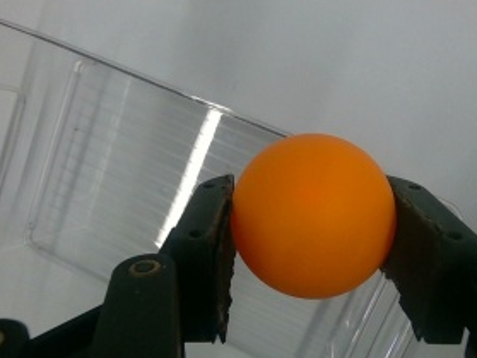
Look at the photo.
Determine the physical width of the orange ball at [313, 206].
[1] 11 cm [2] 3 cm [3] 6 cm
2

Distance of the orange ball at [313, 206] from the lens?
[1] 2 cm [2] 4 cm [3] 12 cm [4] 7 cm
4

